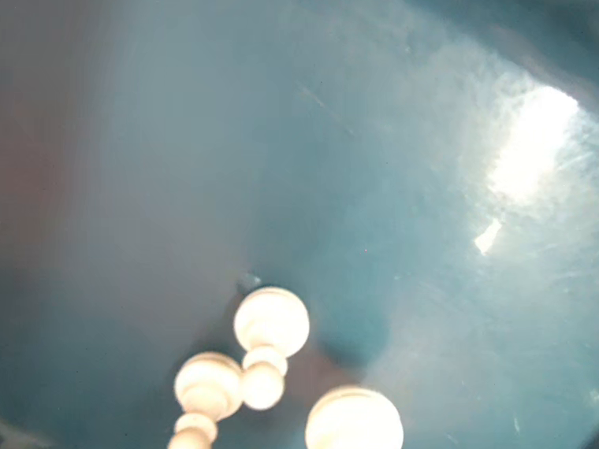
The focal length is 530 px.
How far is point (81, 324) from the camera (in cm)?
12.1
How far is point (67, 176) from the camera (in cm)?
10.6
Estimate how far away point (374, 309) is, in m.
0.12
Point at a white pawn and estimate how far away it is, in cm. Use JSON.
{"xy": [271, 324], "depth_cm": 11.2}
